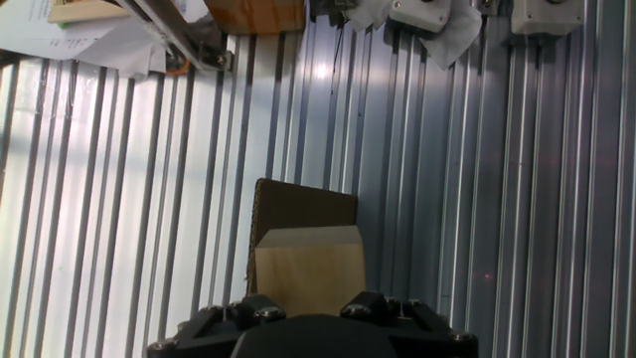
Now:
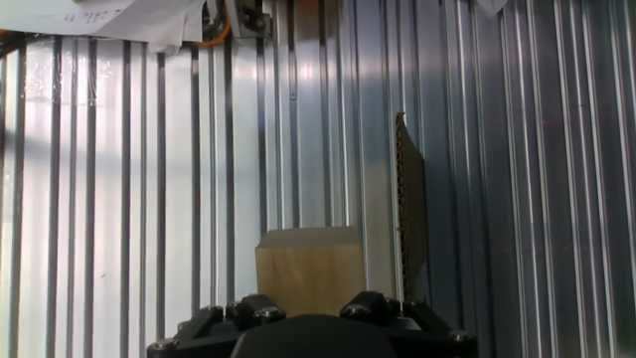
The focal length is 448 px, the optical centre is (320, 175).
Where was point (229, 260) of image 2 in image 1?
[168, 268]
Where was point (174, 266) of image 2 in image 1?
[120, 267]
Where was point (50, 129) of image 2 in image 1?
[30, 137]
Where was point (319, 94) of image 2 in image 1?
[269, 126]
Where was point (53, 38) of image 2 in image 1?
[41, 59]
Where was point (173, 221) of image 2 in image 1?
[124, 228]
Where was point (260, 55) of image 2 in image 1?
[220, 86]
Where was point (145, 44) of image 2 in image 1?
[117, 70]
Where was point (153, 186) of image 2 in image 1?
[111, 195]
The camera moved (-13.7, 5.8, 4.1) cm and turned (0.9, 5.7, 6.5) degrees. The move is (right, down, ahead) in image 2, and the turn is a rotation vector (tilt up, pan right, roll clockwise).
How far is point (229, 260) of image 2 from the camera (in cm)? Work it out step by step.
Same point in image 1: (168, 268)
Lens distortion: small
With the camera's turn undone = (168, 268) rotated by (-0.9, -5.7, -6.5) degrees = (128, 299)
Disparity in x = 128 − 229 = -101 px
Pixels from centre = 128 − 320 = -192 px
Depth = (focal length × move right − pixels from centre × move ahead) ÷ disparity = (448 × (-13.7) − (-192) × 4.1) ÷ (-101) = (-6137.6 − (-787.2)) ÷ (-101) = -5350.4 ÷ (-101) = 53.0 cm
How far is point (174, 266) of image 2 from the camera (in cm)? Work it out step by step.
Same point in image 1: (120, 267)
Lens distortion: small
With the camera's turn undone = (120, 267) rotated by (-0.9, -5.7, -6.5) degrees = (76, 305)
Disparity in x = 76 − 174 = -98 px
Pixels from centre = 76 − 320 = -244 px
Depth = (focal length × move right − pixels from centre × move ahead) ÷ disparity = (448 × (-13.7) − (-244) × 4.1) ÷ (-98) = (-6137.6 − (-1000.4)) ÷ (-98) = -5137.2 ÷ (-98) = 52.4 cm
